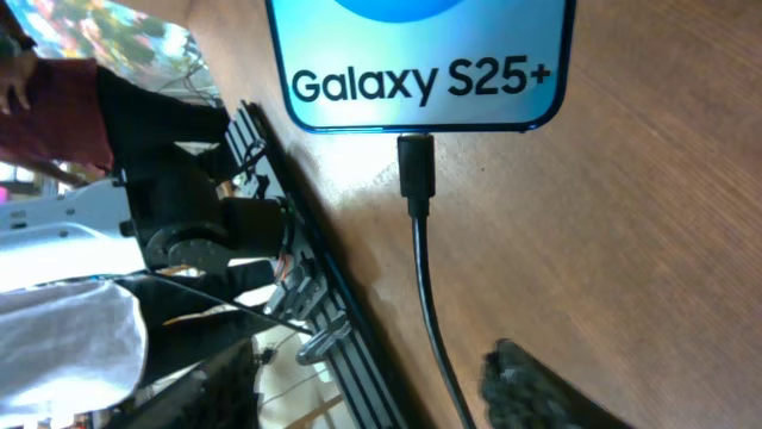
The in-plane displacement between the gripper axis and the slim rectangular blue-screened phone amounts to 1 cm to the right and 6 cm up.
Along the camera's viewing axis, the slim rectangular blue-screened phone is 10 cm out.
